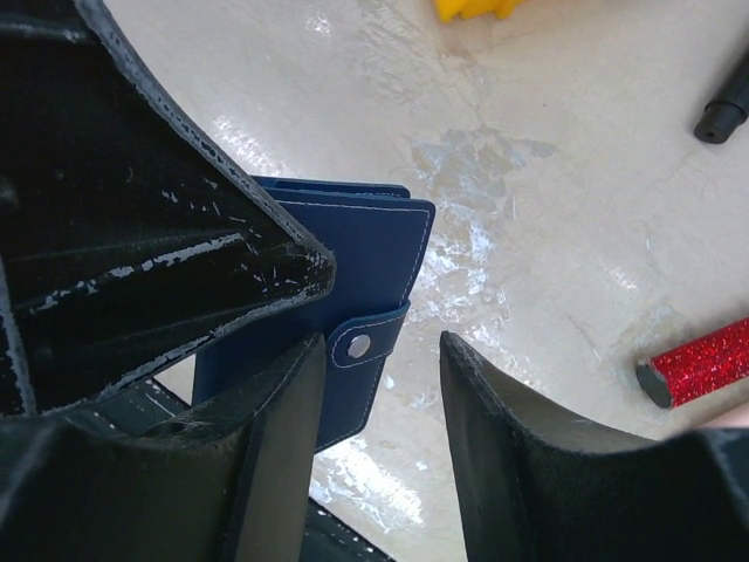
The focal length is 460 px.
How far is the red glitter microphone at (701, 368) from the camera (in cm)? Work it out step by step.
Physical size ≈ 3.7 cm
Edge pixels: (690, 343), (711, 391)
Size in pixels = √((711 − 690)² + (391 − 343)²) = 52 px
Depth = focal length × physical size / size in pixels = 460 × 3.7 / 52 = 32.7 cm
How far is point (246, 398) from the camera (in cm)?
9.0
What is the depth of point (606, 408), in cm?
36.7
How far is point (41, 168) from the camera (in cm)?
7.4
